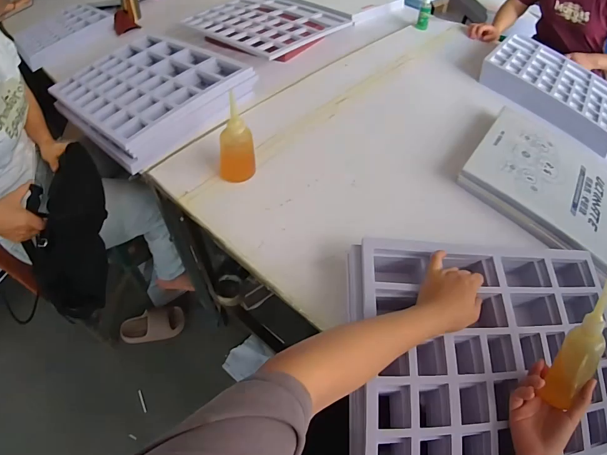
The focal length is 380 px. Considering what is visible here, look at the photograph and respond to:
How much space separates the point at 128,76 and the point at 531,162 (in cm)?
93.7

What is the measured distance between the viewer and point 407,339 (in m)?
0.402

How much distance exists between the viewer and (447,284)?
467 millimetres

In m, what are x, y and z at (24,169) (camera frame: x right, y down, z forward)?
(-0.620, -0.130, 0.681)

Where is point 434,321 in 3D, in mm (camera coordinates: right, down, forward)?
(158, 113, 434)

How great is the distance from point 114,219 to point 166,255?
0.208 meters

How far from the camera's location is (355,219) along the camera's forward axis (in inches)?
25.17

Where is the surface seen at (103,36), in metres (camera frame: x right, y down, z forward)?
(-0.683, -0.656, 1.065)

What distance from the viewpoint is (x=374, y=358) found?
360 millimetres

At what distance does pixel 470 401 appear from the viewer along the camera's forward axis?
431 millimetres

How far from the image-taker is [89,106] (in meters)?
0.726

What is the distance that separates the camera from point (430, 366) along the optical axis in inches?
17.89

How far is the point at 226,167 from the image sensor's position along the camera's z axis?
0.661 meters

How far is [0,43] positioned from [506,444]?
1150 millimetres

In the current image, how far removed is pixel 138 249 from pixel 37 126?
2.016ft

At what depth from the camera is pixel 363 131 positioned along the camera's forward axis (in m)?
0.788
